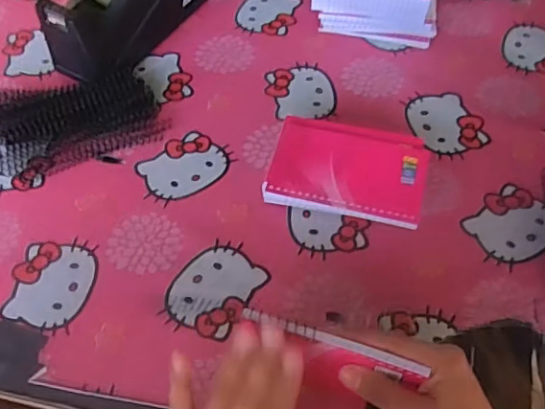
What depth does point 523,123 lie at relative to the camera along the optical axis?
1.816 ft

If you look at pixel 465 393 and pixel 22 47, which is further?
pixel 22 47

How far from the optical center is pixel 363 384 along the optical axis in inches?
14.24

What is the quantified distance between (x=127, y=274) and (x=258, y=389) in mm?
187

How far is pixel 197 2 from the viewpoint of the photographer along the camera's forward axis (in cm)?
66.9

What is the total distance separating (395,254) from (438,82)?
0.23 metres

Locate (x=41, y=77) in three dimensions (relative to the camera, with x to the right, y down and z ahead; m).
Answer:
(-0.263, -0.146, 0.627)

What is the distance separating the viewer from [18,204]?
53.1cm

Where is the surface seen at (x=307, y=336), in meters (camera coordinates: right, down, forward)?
(0.023, 0.088, 0.355)

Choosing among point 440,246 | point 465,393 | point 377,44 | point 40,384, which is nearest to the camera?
point 465,393

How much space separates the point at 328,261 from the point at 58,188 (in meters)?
0.28

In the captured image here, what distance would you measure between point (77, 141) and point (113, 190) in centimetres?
7.5

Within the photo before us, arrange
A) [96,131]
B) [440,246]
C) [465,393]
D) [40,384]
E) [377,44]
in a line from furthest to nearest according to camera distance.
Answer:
[377,44], [96,131], [440,246], [40,384], [465,393]

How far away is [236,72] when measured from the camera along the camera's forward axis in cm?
61.9

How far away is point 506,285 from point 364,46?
32.4 centimetres

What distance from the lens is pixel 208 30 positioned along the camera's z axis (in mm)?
659

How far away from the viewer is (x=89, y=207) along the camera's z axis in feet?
1.70

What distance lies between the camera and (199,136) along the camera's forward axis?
22.18 inches

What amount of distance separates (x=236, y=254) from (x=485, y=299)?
0.22m

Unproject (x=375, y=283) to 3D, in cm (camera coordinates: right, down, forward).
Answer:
(9.0, 6.9, 46.3)

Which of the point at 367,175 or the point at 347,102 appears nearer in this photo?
the point at 367,175

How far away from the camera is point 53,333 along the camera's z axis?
452 millimetres

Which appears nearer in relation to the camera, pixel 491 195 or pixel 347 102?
pixel 491 195
